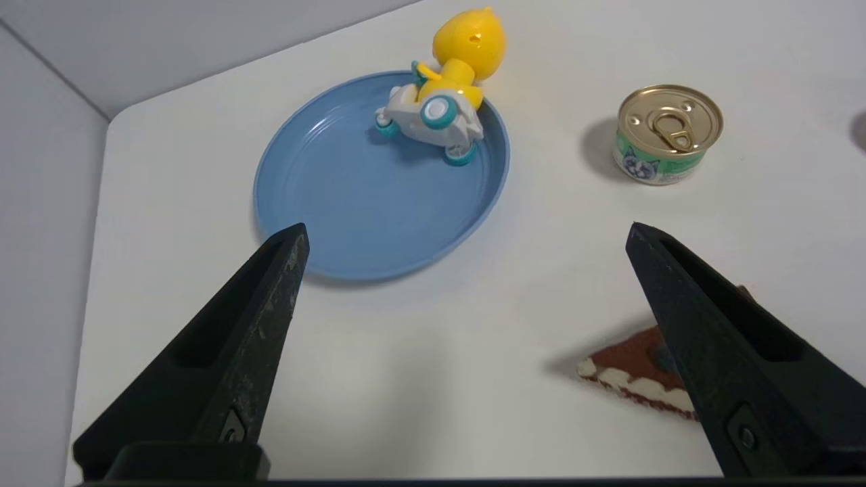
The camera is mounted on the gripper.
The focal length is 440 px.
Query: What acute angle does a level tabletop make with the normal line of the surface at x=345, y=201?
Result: roughly 89 degrees
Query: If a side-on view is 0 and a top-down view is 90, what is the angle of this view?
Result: roughly 58 degrees
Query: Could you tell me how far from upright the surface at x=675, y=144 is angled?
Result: roughly 89 degrees
